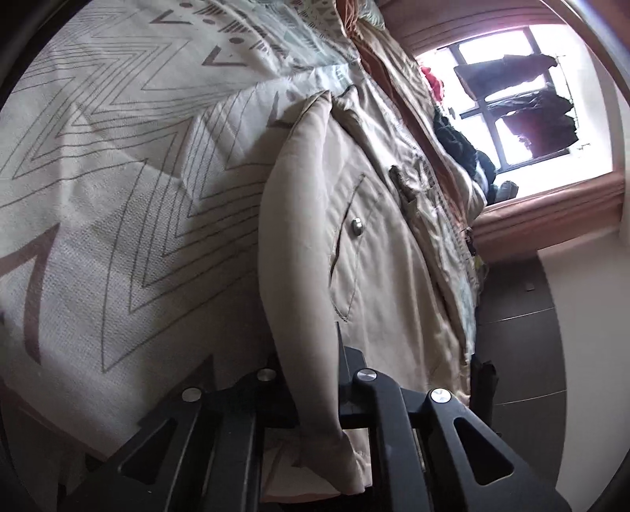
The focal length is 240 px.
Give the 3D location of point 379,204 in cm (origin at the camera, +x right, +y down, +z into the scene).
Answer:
(6.7, -6.3, 23.5)

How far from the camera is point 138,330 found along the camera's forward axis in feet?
0.220

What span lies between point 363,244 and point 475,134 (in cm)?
256.4

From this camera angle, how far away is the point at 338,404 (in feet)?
0.233

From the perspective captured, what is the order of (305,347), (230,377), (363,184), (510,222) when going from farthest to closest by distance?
(510,222) → (363,184) → (230,377) → (305,347)

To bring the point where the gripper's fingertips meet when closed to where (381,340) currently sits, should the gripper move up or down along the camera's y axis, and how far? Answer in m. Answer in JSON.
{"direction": "down", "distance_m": 0.027}

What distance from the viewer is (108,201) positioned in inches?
2.56

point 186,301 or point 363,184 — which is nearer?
point 186,301

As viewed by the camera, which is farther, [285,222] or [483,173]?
[483,173]

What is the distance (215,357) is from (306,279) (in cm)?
5.2

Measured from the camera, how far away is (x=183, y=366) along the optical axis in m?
0.078

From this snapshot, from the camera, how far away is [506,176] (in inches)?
72.34

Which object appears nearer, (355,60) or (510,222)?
(355,60)

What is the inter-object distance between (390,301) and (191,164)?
19.3 centimetres

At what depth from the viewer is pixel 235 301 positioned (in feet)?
0.346

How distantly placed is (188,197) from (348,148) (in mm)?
196

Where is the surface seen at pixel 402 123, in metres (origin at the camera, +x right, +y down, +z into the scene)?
(0.276, -0.444, 0.627)

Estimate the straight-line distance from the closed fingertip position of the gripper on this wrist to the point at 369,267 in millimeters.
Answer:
88

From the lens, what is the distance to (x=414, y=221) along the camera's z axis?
0.343 m

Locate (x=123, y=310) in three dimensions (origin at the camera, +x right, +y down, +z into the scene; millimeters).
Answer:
(-65, 15, 64)

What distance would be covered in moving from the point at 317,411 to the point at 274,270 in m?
0.048

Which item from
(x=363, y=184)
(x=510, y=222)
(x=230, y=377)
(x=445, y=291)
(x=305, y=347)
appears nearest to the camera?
(x=305, y=347)

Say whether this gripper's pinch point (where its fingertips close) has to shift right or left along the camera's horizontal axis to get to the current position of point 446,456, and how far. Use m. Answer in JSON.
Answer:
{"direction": "right", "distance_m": 0.034}

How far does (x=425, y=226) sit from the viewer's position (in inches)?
13.84

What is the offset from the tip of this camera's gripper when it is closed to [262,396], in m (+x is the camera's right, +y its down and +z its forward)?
(-0.017, 0.009, -0.058)

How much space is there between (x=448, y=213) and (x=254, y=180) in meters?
0.885

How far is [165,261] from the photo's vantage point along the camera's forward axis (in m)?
0.082
